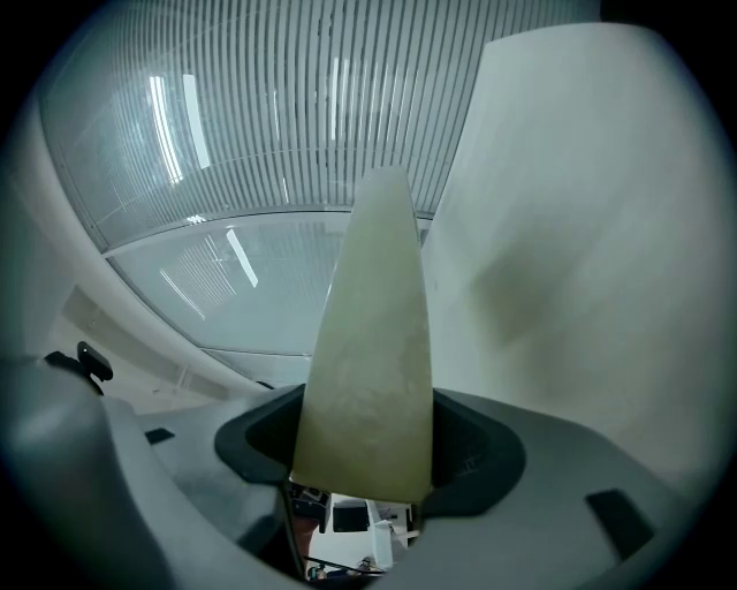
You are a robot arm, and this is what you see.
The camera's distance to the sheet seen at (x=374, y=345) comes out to 9.5 cm.
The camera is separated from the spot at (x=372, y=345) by 9.5 cm.
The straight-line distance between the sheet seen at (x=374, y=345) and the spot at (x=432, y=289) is 42.1 cm.
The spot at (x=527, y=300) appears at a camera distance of 18.0 cm.
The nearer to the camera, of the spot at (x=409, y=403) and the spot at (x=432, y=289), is the spot at (x=409, y=403).
